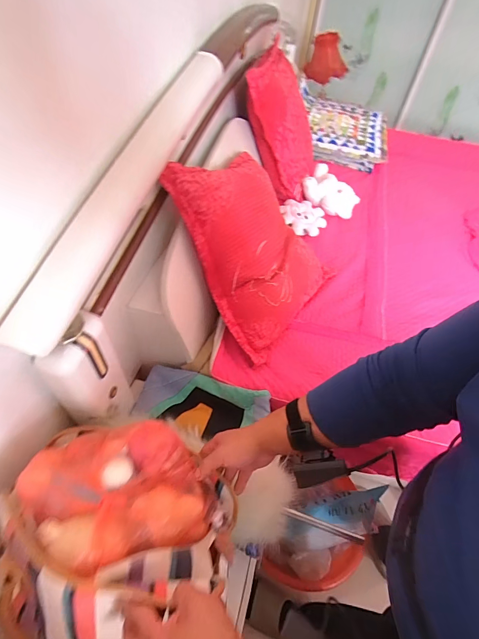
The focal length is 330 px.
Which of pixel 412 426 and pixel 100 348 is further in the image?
pixel 100 348

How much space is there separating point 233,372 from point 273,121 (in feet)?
2.783

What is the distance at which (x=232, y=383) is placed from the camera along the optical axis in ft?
2.473

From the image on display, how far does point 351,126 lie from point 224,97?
1125 mm

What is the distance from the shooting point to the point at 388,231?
1.309m

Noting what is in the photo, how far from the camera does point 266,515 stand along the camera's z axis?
1.940 ft

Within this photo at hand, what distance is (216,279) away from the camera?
76.9cm

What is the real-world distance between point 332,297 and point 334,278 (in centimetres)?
8.9

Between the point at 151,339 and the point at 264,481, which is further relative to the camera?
the point at 151,339

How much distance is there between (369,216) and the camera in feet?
4.411

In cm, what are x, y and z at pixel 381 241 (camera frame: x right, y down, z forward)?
(53.1, -29.1, 126.4)

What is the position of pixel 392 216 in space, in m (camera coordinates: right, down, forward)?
(0.624, -0.419, 1.381)

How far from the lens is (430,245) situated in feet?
4.215

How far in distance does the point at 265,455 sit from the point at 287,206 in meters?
0.914

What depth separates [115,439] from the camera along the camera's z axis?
1.673ft

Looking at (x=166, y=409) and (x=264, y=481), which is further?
(x=166, y=409)

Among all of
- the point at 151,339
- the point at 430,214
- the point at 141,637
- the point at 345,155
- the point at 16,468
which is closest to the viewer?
the point at 141,637

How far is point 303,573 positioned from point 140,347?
782mm

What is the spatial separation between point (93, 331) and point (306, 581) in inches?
36.14

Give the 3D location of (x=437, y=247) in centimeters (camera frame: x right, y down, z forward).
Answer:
(75.8, -27.6, 129.3)

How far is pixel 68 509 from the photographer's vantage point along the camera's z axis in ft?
1.363

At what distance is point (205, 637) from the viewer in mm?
325

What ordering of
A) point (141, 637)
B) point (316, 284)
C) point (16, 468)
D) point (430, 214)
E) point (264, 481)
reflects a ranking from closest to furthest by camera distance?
point (141, 637) < point (16, 468) < point (264, 481) < point (316, 284) < point (430, 214)
